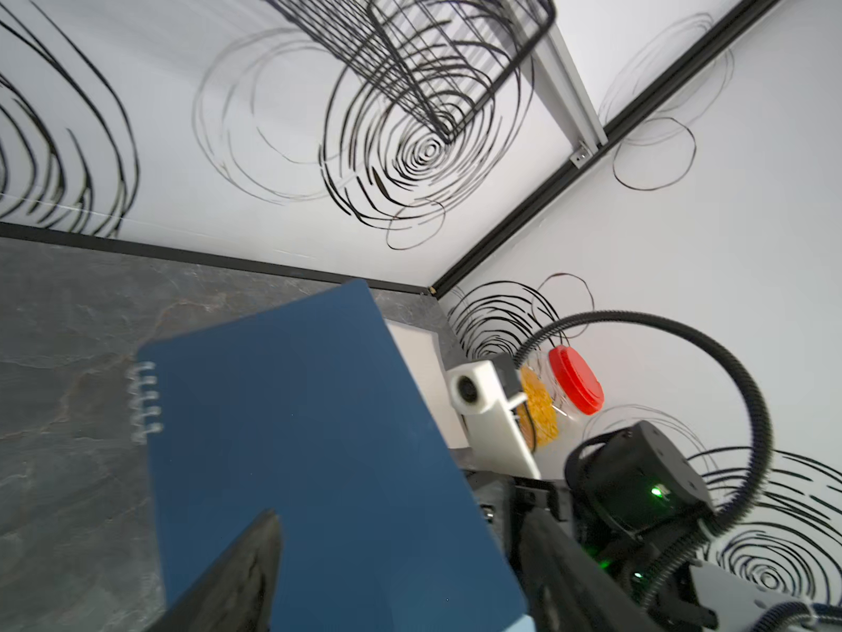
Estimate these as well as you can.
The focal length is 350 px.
Forward distance along the approach axis, fingertips to the spiral at x=19, y=148? 26.8cm.
In this wrist-cam shot, is the spiral at x=19, y=148 right of the fingers? No.
In this camera frame, is the spiral at x=19, y=148 above or below where the gripper is pointing, i.e. should it move up or down? Up.
